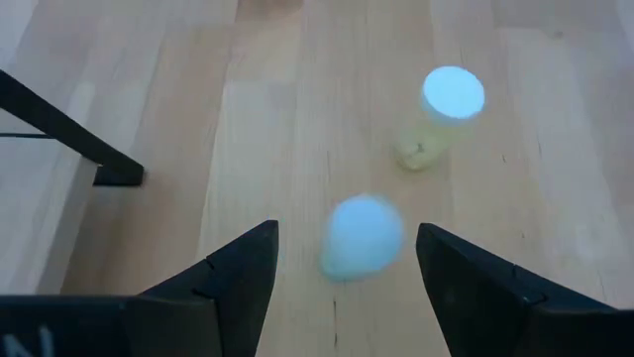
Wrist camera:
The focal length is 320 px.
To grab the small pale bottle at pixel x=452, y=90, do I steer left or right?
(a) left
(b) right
(b)
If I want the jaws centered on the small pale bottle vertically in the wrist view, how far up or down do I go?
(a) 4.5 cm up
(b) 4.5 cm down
(a)
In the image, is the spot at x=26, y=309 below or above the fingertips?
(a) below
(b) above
(a)
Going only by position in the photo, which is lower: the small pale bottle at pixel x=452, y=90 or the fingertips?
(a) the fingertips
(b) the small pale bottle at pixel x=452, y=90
(a)
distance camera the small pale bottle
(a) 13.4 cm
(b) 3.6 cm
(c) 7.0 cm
(a)
